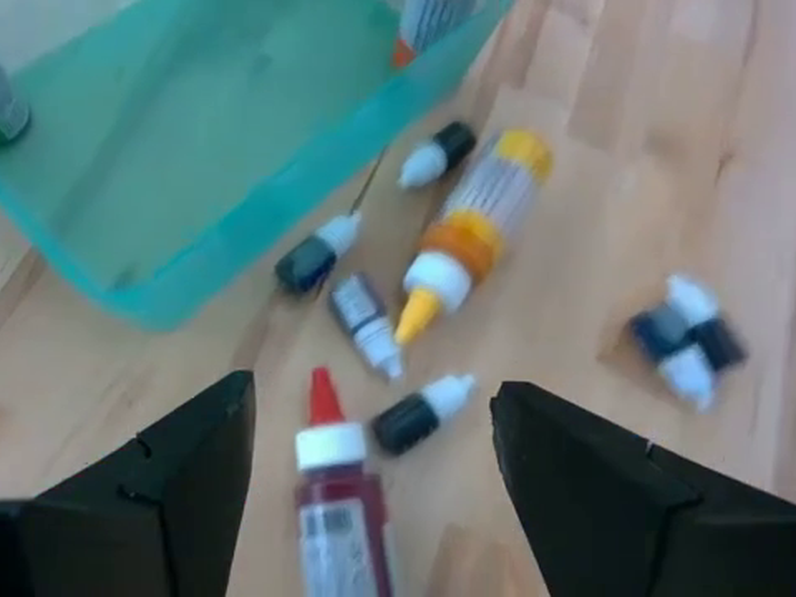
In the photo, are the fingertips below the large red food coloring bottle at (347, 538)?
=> No
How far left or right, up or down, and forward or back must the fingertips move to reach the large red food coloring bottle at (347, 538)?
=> 0.005 metres to the left, 0.083 metres down, 0.049 metres forward
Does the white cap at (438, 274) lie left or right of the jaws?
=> Right
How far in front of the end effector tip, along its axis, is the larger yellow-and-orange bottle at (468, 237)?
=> 0.131 metres
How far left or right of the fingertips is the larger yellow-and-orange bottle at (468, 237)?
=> 0.049 metres to the right
